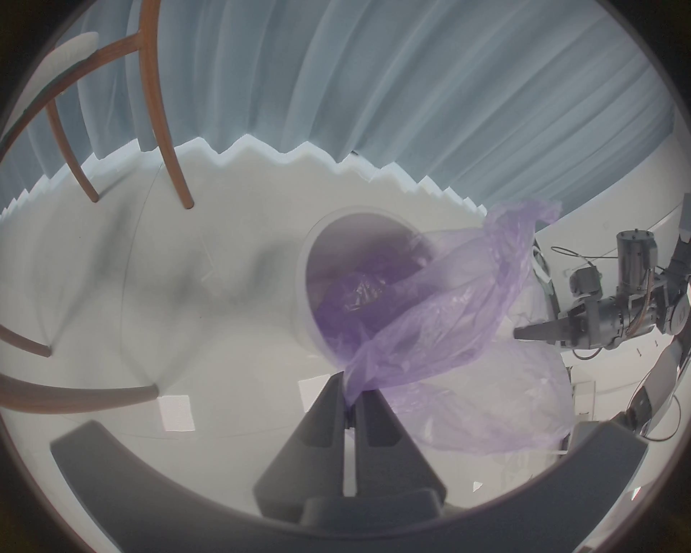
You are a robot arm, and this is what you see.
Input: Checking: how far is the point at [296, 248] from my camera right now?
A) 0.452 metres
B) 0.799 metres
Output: A
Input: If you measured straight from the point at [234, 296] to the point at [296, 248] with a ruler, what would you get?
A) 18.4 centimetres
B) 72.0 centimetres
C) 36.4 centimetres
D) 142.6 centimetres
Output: A
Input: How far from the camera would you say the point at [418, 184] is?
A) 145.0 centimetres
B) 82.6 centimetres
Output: B
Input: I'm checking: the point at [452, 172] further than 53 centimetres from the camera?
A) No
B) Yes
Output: B
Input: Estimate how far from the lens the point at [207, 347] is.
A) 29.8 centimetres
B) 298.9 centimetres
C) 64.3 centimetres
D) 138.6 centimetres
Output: A
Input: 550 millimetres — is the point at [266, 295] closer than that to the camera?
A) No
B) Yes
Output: B
